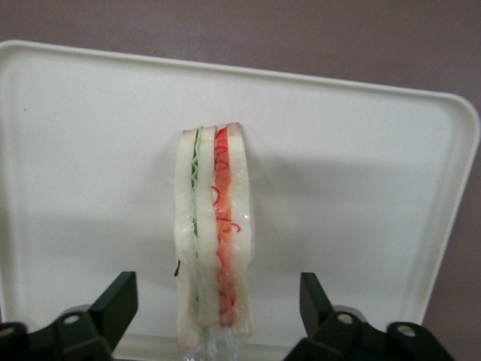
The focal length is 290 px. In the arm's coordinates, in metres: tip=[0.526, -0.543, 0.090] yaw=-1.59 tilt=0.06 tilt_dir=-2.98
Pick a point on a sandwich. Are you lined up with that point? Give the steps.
Sandwich: at (214, 240)
Going straight down, the gripper lands at: (222, 260)
Error right in the picture ≈ -0.004 m
Error up in the picture ≈ 0.013 m
Picture right, in the arm's axes = (cos(yaw), sin(yaw)) = (cos(-1.59), sin(-1.59)) = (-0.019, -1.000)
Picture up, in the arm's axes = (-sin(yaw), cos(yaw)) = (1.000, -0.019)
Move = error right * picture right + error up * picture up = -0.004 * (-0.019, -1.000) + 0.013 * (1.000, -0.019) = (0.013, 0.004) m
New position = tip + move = (0.526, -0.543) + (0.013, 0.004) = (0.539, -0.539) m
Length of the move = sqrt(0.013^2 + 0.004^2) = 0.014 m
Lined up (within 0.02 m)? 0.014 < 0.02, so yes
